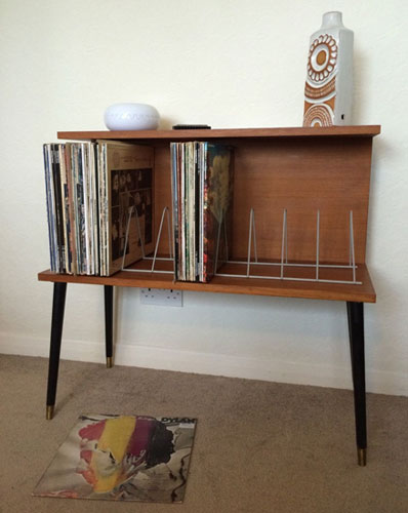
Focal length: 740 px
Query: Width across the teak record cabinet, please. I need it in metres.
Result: 0.84 metres
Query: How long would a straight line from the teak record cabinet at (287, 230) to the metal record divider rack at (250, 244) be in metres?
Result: 0.10 metres
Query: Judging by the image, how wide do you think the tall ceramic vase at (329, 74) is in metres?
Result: 0.10 metres
